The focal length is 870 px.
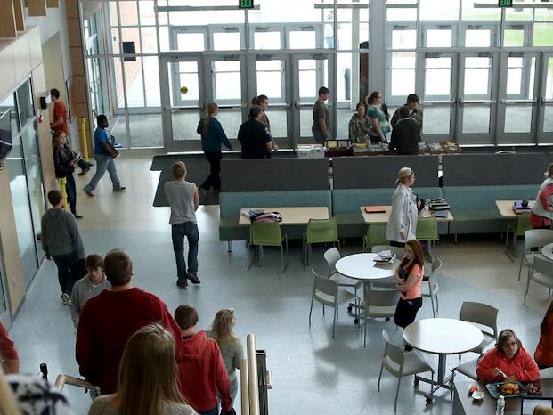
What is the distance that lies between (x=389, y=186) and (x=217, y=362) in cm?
933

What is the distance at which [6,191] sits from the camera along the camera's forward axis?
1157cm

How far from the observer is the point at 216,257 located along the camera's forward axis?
13610mm

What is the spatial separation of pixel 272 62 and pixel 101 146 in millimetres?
5012

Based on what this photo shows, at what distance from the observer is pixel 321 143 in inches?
711

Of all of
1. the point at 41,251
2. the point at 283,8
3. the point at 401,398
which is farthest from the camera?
the point at 283,8

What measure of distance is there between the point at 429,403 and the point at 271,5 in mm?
12433

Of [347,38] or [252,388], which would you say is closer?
[252,388]

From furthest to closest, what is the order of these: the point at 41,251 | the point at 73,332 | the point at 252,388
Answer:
the point at 41,251
the point at 73,332
the point at 252,388

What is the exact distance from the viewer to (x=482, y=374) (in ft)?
25.2

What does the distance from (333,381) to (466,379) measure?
1465mm

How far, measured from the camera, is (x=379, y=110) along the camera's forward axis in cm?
1750

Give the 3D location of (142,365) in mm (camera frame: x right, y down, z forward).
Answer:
(-493, 583, 3159)

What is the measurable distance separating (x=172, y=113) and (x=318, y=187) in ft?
21.0

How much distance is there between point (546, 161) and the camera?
1471cm

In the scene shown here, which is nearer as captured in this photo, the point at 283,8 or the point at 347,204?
the point at 347,204

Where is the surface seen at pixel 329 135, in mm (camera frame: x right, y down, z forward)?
(1186, -1556, 19475)

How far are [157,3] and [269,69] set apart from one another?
2799mm

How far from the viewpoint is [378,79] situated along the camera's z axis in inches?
783

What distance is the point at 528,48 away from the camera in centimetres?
1973

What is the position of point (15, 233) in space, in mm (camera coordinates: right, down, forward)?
(-3544, 370, 11875)

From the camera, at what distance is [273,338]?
10.7 metres
